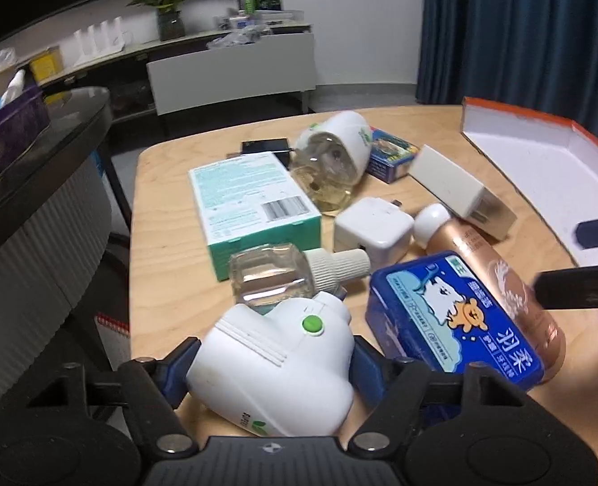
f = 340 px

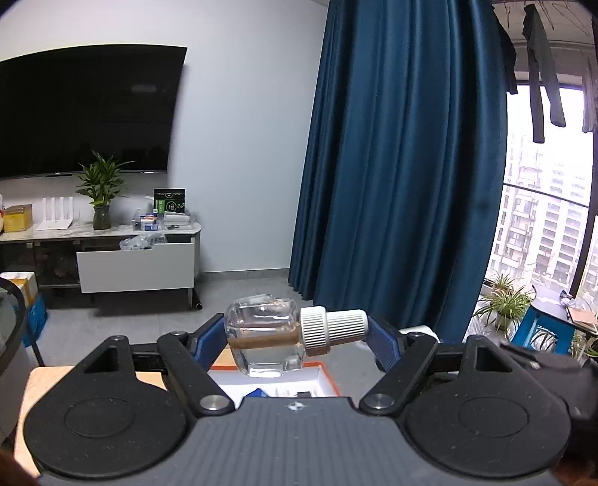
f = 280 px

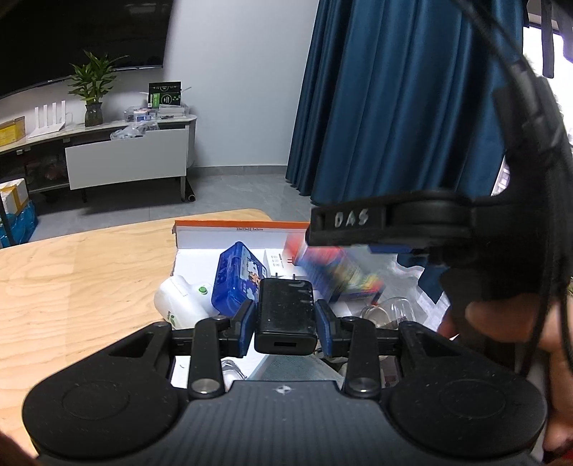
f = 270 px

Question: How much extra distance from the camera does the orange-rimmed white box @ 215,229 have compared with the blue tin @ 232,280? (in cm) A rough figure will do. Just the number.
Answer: 12

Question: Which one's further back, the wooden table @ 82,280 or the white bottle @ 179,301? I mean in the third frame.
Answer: wooden table

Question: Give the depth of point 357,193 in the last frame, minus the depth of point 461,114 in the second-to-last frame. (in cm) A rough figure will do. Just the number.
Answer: 45

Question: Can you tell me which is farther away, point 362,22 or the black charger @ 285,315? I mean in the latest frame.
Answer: point 362,22

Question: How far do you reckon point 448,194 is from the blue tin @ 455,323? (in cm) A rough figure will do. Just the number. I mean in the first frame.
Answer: 9

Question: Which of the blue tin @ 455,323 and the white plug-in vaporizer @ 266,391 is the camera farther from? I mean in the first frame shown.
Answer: blue tin

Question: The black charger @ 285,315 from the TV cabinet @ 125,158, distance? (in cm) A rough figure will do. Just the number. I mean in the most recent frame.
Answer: 120

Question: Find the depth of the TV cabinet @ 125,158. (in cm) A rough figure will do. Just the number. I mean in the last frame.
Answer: 100

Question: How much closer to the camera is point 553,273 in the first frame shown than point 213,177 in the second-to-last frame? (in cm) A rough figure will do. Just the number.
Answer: 152

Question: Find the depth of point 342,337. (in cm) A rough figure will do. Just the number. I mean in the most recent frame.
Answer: 10

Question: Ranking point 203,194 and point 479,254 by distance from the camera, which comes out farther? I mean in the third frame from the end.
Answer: point 203,194

